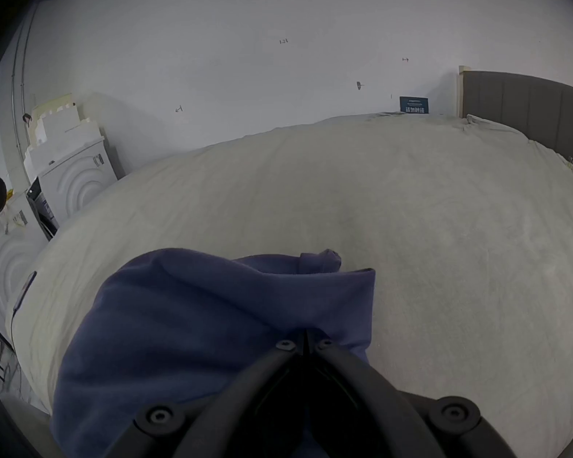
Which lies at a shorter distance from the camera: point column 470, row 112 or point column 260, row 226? point column 260, row 226
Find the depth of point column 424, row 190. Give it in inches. 9.3
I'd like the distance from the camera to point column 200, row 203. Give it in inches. 12.8
